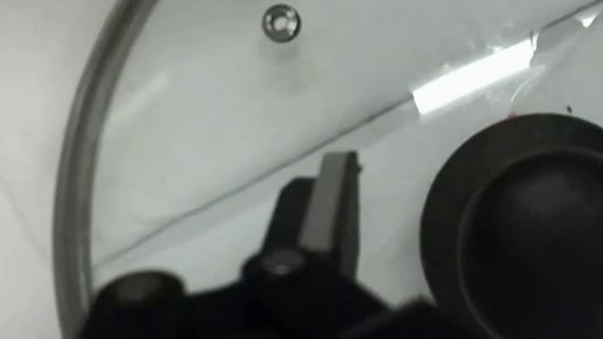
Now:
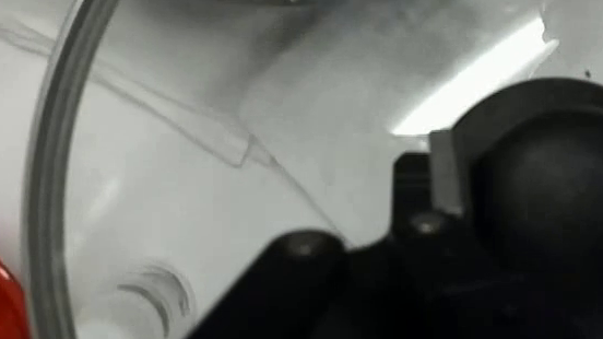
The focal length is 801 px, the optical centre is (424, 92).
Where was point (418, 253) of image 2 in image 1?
on the gripper
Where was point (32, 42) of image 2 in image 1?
out of view
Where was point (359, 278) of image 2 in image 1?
on the gripper
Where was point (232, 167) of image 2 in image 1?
out of view
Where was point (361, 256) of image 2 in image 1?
on the gripper
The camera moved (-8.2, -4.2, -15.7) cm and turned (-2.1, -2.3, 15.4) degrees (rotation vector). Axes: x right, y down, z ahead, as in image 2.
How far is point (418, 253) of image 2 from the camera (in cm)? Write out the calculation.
In image 1: it moves with the camera, so can't triangulate
Depth by eye ≈ 11.8 cm
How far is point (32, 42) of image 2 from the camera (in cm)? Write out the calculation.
In image 1: out of view, so can't triangulate
Depth by eye ≈ 39.3 cm
